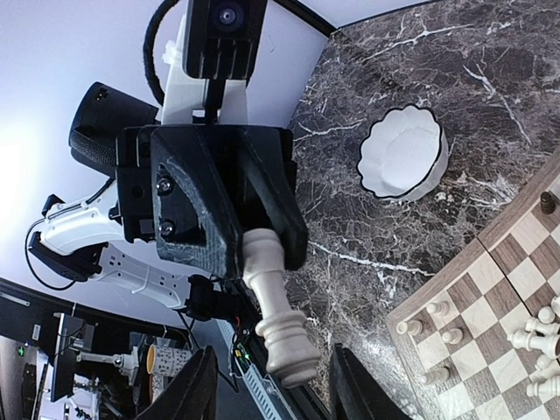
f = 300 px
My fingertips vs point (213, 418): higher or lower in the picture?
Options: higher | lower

higher

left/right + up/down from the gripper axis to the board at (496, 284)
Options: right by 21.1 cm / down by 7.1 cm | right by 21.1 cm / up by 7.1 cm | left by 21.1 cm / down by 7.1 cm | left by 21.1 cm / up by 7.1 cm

right by 21.1 cm / down by 7.1 cm

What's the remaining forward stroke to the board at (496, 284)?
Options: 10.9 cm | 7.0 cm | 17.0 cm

10.9 cm

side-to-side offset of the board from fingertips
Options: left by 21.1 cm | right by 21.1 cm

right by 21.1 cm

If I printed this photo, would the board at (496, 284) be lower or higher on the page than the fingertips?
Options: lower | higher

higher

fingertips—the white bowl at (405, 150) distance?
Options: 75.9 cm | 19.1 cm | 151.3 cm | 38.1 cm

38.1 cm

